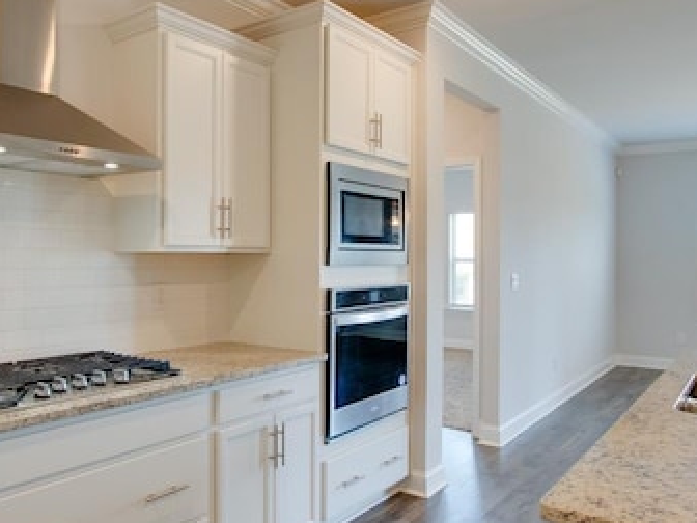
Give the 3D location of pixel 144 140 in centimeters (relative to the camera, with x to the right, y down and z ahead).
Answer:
(-82, -48, 242)

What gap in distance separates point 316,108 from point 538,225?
9.71ft

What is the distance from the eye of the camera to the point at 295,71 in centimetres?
290

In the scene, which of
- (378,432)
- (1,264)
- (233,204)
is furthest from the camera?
(378,432)

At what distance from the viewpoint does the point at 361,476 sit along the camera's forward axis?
122 inches

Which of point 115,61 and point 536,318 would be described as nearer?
point 115,61

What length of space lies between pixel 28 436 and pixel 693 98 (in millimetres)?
5724

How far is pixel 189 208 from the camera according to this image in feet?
8.29

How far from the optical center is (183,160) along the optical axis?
2.50 m

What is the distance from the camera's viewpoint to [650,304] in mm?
7691

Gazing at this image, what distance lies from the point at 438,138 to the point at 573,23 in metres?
1.06

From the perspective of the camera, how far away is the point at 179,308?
9.40ft

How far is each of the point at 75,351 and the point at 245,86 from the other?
137 centimetres

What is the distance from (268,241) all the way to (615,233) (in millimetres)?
6002

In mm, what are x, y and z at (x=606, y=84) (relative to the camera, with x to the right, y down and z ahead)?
(2003, -1394, 5079)

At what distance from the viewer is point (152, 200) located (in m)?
2.42

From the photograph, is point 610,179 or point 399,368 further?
point 610,179

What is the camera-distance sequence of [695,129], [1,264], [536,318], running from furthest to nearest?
[695,129] → [536,318] → [1,264]

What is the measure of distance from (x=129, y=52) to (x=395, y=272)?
1.69 meters

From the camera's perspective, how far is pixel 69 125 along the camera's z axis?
6.56 ft

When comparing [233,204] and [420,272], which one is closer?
[233,204]

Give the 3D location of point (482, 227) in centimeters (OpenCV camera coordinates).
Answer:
(94, -25, 455)

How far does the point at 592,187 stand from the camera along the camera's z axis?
6779 millimetres
